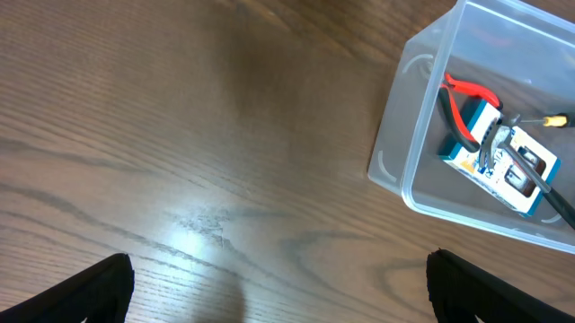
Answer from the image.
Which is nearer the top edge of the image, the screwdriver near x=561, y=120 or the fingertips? The screwdriver near x=561, y=120 is nearer the top of the image than the fingertips.
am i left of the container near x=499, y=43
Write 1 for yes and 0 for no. 1
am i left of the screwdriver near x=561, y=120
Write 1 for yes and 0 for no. 1
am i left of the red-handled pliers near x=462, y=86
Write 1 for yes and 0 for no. 1
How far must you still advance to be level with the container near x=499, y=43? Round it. About 24 cm, forward only.
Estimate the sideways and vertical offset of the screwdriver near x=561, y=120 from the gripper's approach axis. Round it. Move the gripper 32 cm right and 3 cm down.
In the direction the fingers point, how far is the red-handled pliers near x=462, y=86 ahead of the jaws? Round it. 26 cm or so.
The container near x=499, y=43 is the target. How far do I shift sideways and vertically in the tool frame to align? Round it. Aligning the claw with the container near x=499, y=43 in the end effector's frame takes 21 cm right and 5 cm up.
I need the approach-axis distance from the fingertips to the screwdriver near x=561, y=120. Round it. About 25 cm, forward only.
